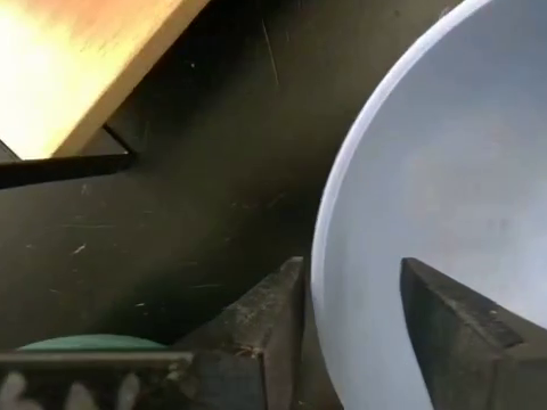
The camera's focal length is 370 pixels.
In the camera on the hand, the board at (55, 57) is how much up or down from the gripper center line?

Up by 6.1 centimetres.

How big is the sideways gap from the hand to the board, and which way?

Left by 9.1 centimetres.

How far ahead of your fingertips is the board, counting only the way the gripper faces?

2.4 centimetres.

